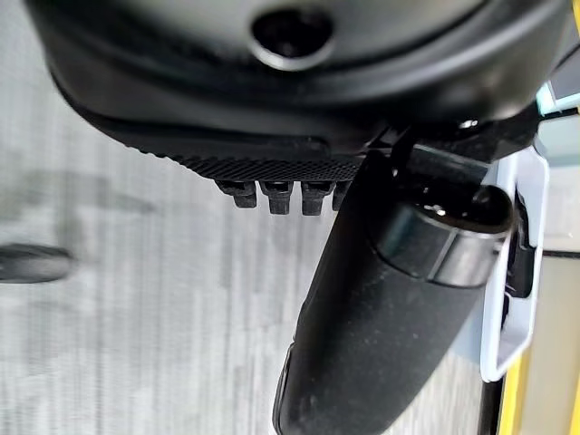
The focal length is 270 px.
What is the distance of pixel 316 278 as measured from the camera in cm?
7.2

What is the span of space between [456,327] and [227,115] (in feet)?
0.220

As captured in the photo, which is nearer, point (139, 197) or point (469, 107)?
point (469, 107)

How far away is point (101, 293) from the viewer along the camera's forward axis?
50.2cm

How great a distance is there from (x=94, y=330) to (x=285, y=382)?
58.8cm

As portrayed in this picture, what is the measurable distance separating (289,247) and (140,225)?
41.4 centimetres

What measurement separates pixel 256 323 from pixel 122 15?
2.632 feet

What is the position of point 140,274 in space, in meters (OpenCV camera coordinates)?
(-0.332, 0.092, 0.546)

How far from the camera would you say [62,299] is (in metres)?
0.466

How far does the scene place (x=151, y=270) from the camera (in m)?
0.559

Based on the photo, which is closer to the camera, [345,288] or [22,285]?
[345,288]

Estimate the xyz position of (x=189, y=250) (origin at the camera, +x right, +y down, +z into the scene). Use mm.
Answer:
(-261, 51, 615)

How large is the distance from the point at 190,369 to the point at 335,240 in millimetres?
722

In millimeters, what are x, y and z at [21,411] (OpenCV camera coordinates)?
(-476, 308, 435)

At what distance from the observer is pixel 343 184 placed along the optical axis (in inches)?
5.08

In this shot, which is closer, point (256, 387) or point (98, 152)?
point (98, 152)

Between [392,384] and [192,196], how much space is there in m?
0.613

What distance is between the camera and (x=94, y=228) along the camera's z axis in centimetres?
48.7

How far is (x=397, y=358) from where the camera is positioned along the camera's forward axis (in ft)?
0.212

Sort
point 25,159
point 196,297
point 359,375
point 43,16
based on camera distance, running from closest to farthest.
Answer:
1. point 43,16
2. point 359,375
3. point 25,159
4. point 196,297

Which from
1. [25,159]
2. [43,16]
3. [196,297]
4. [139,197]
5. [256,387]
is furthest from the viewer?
[256,387]

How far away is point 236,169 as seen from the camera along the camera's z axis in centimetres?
8.9

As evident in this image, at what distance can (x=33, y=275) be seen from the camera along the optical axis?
43.3cm
